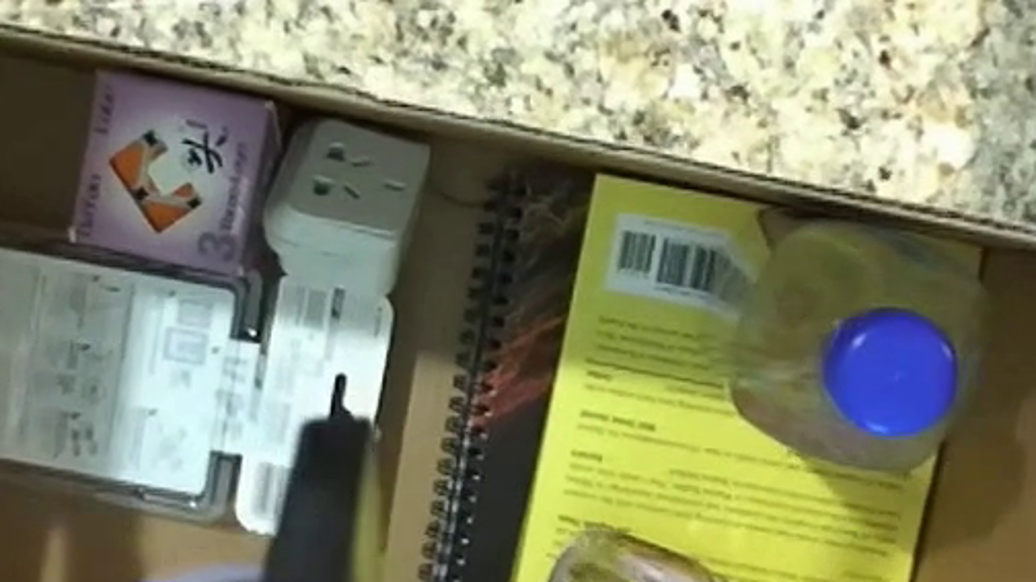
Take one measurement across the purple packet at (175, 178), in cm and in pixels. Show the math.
Actual size ≈ 6.3 cm
Opposite edges: (80, 159), (262, 196)
Size in the image = √((262 - 80)² + (196 - 159)²) = 186 px
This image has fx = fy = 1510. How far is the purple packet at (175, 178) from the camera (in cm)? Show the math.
Depth = focal length × actual size / size in the image = 1510 × 6.3 / 186 = 51.1 cm
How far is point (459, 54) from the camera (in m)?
0.574
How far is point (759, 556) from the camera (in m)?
0.544
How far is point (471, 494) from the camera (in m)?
0.575
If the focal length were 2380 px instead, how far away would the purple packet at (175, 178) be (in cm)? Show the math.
Depth = focal length × actual size / size in the image = 2380 × 6.3 / 186 = 80.6 cm
